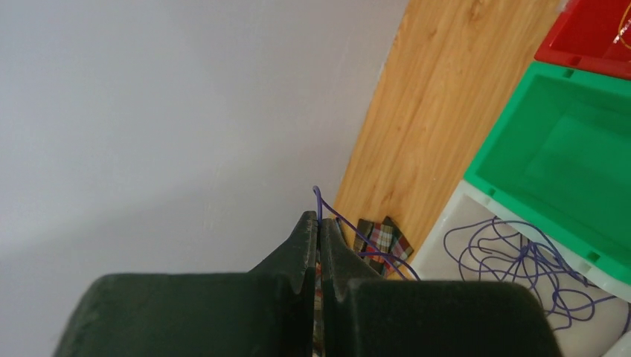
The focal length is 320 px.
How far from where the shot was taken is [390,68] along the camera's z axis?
55.7cm

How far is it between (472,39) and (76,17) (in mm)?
491

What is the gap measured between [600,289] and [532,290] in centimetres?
5.5

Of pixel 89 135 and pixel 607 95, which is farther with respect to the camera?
pixel 89 135

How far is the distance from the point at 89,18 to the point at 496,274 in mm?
553

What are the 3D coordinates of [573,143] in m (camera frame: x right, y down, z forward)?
(0.244, -0.037, 0.308)

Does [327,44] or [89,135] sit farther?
[327,44]

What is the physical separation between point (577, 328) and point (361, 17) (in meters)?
0.489

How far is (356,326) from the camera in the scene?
0.107 ft

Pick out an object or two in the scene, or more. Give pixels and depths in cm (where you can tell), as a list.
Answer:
- white bin (455, 211): 32.6 cm
- purple cable (350, 226)

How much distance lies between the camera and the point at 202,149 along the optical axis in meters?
0.494

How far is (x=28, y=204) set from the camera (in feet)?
1.389

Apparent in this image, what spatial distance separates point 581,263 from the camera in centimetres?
22.9

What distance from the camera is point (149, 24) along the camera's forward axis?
1.322 feet

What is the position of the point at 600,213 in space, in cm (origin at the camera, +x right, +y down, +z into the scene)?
(24.9, 2.8, 28.3)

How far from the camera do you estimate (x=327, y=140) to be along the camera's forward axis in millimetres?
585

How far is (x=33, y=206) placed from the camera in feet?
1.398
